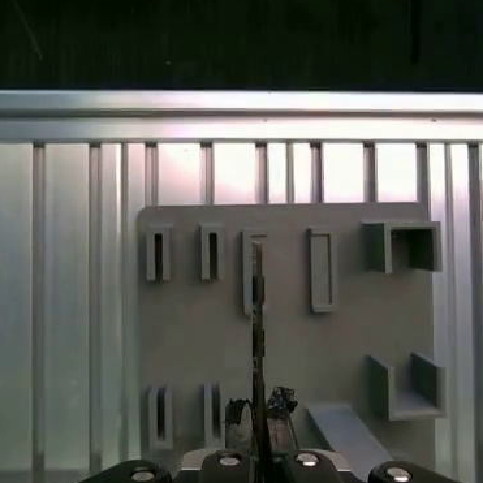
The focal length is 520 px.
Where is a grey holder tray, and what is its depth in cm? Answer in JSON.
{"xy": [348, 266], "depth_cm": 36.6}
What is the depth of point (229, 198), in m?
0.369
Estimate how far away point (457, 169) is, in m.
0.380
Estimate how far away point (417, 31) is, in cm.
118.6
